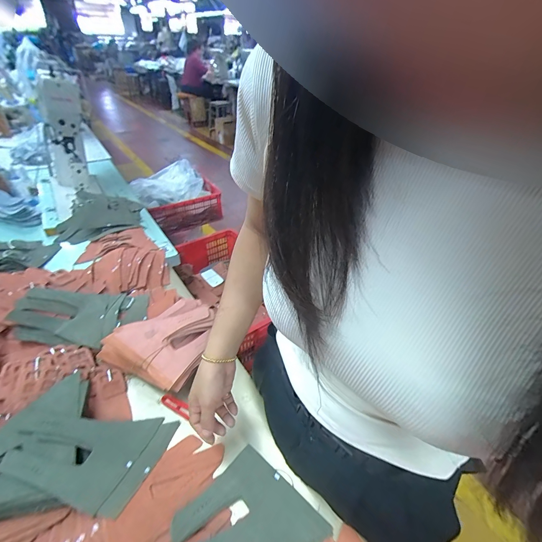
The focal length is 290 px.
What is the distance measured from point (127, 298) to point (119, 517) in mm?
446

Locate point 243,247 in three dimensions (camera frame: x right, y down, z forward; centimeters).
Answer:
(-4.2, -3.6, 45.0)

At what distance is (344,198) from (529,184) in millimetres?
88

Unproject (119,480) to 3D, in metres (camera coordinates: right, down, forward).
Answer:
(-0.227, 0.315, 0.441)

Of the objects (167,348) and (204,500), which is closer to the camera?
(204,500)

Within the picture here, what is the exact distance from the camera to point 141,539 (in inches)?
14.64

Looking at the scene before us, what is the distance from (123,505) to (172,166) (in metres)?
1.699

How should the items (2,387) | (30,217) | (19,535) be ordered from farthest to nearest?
(30,217), (2,387), (19,535)

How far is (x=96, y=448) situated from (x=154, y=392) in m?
0.133

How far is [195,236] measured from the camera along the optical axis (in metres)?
1.856

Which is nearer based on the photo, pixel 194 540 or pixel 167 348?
pixel 194 540

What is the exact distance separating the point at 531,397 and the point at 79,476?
546 mm

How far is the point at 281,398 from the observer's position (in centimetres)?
39.9

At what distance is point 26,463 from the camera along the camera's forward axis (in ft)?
1.370

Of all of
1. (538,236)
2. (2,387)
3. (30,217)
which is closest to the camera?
(538,236)

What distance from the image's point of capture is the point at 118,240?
0.925 m

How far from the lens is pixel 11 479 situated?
1.329ft

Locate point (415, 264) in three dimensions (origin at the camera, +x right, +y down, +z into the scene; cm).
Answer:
(8.9, -0.4, 18.2)

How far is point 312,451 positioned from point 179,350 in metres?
0.327

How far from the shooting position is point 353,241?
191 mm

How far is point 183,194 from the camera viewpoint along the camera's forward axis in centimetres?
168.3

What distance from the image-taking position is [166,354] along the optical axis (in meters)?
0.564

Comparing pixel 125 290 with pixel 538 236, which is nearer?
pixel 538 236
